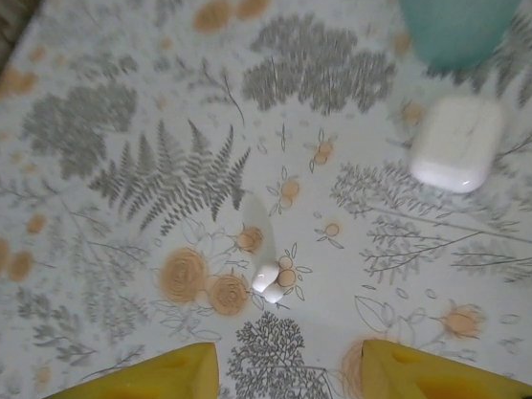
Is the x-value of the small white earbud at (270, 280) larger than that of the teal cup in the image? no
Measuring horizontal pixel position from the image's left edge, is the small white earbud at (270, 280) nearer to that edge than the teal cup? yes
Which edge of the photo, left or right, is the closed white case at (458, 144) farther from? left
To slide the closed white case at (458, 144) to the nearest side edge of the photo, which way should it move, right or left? right
